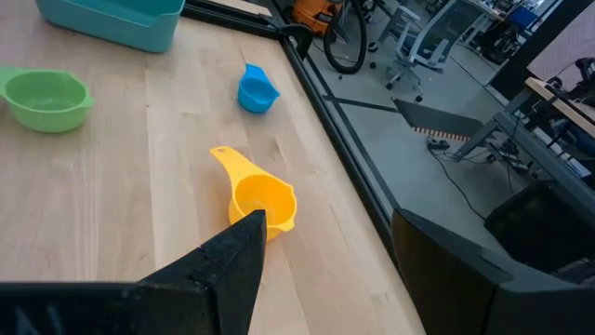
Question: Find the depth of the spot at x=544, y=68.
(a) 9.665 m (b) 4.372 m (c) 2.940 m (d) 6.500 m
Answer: c

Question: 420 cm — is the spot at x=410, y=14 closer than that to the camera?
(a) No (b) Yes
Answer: b

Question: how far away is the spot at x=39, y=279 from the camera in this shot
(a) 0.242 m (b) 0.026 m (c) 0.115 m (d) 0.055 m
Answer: a

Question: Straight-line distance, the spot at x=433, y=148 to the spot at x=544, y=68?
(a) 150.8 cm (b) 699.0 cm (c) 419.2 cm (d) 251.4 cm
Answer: a

